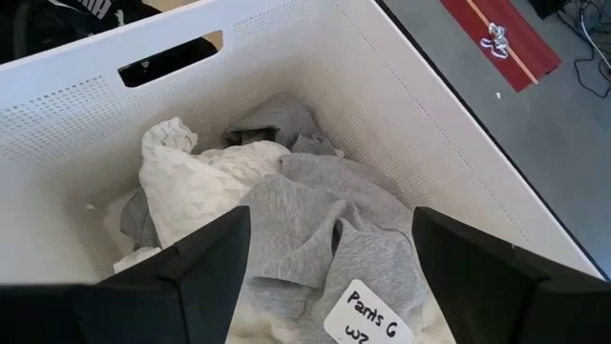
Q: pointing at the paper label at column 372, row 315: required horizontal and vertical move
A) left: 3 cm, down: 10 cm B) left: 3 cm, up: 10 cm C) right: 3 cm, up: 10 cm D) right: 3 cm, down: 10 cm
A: D
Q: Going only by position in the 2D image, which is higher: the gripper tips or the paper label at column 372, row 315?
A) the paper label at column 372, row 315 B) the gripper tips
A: B
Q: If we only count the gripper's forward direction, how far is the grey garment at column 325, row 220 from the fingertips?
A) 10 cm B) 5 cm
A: A
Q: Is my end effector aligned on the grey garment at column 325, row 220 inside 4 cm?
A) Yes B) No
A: B
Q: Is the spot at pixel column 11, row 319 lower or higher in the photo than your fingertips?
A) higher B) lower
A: B
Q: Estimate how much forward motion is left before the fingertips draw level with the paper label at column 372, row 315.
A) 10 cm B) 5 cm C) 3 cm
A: B
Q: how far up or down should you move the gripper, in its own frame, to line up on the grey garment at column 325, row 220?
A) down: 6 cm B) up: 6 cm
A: A
